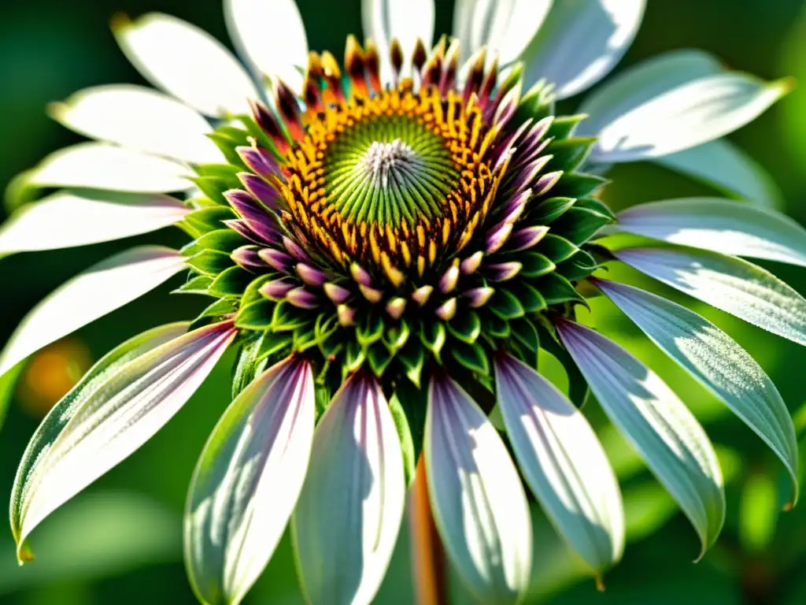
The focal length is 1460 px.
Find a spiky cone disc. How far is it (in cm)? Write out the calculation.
Position in the image: (397, 222)
Endpoints: (187, 250), (593, 193)
Apparent size = sqrt((593 - 187)**2 + (250 - 193)**2) = 410 px
True size ~ 3.6 cm
Depth = focal length * true size / apparent size = 1460 * 3.6 / 410 = 12.8 cm
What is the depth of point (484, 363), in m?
0.120
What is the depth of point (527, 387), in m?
0.120
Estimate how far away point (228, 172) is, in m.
0.136
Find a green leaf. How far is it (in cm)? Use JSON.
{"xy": [405, 439], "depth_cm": 11.9}
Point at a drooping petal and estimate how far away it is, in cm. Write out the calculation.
Position in the image: (112, 421)
Endpoints: (12, 509), (230, 322)
Apparent size = sqrt((230 - 12)**2 + (509 - 322)**2) = 287 px
True size ~ 2.4 cm
Depth = focal length * true size / apparent size = 1460 * 2.4 / 287 = 12.2 cm
